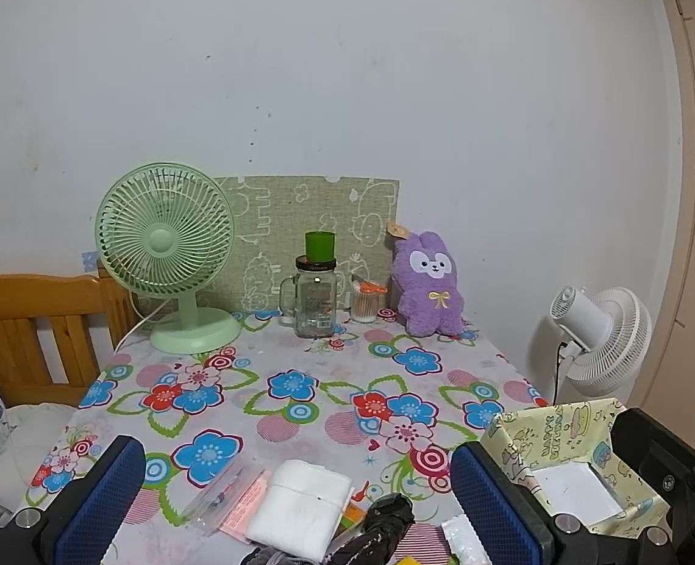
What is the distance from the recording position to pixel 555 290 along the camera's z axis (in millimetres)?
939

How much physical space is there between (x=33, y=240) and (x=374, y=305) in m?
0.79

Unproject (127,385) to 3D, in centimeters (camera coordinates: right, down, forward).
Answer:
(-33.9, 15.3, 49.3)

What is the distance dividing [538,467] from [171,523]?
1.323 ft

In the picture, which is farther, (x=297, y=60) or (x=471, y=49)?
(x=471, y=49)

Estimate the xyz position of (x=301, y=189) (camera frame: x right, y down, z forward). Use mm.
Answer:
(-89, -190, 746)

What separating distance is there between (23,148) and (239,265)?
0.60m

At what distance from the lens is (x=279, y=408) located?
1.569 ft

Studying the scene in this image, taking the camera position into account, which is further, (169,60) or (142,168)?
(169,60)

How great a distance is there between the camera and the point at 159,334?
2.047 feet

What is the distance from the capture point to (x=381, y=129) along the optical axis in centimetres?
73.6

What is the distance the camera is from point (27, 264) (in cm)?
64.5

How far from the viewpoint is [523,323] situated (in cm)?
94.9

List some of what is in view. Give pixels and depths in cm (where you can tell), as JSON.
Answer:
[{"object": "green desk fan", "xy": [168, 260], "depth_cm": 50.8}, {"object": "purple plush bunny", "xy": [427, 288], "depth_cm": 72.2}, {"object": "white floor fan", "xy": [598, 340], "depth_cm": 77.0}, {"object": "toothpick jar", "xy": [366, 303], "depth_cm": 75.5}, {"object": "glass mug jar", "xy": [314, 303]}, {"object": "wooden bed headboard", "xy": [7, 327], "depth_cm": 63.8}]

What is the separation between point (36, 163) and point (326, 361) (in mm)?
761

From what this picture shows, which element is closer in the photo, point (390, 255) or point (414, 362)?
point (414, 362)

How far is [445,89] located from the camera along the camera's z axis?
2.399 feet

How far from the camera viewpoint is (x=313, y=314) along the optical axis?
674mm
